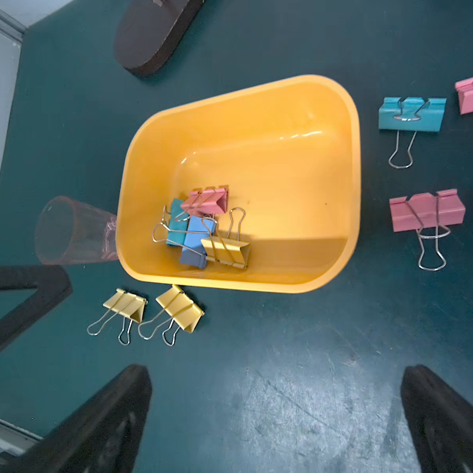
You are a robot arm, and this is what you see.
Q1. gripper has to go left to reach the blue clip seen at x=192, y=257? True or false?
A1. true

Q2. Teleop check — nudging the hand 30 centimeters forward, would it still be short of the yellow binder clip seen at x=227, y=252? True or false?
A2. false

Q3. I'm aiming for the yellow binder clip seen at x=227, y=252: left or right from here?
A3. left

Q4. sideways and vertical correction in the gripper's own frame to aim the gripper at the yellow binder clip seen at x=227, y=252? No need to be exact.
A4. left 2 inches, down 2 inches

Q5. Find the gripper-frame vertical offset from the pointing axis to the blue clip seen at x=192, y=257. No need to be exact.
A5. down 3 inches

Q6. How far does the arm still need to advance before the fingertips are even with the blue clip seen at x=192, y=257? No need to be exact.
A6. approximately 7 inches

